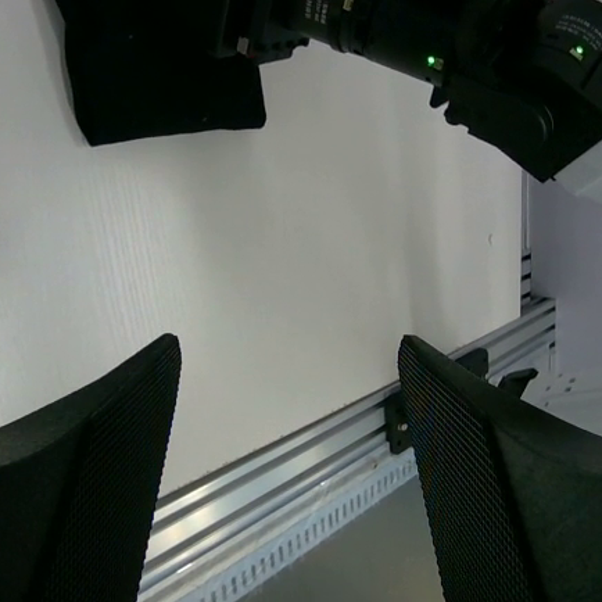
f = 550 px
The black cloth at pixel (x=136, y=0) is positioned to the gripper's left.
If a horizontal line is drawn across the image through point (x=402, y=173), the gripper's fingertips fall below it.
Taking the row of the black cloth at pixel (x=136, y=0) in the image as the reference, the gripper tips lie below it.
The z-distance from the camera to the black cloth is 35 cm.
